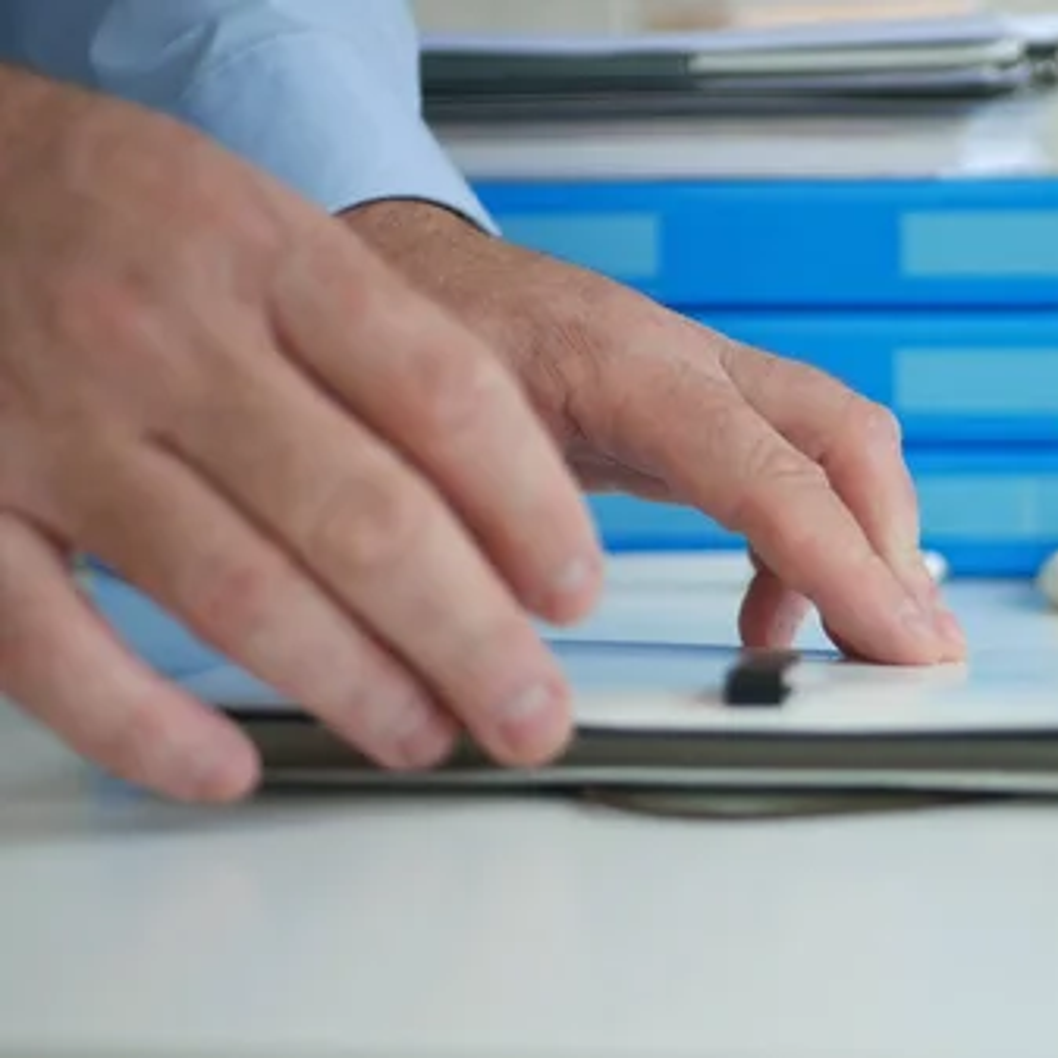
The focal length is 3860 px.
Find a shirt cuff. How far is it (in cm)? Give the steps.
Position in the image: (324, 127)
Endpoints: (199, 73), (494, 224)
Size in pixels = sqrt((494 - 199)^2 + (224 - 73)^2) = 331 px
Physical size: about 9.2 cm
Depth = focal length * physical size / size in pixels = 3860 * 9.2 / 331 = 107.3 cm
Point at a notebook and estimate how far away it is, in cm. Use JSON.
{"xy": [930, 726], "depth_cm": 82.1}
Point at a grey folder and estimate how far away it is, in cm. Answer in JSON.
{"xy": [912, 758], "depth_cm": 81.8}
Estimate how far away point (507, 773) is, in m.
0.83
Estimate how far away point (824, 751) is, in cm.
81.7
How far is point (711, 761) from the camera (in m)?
0.82
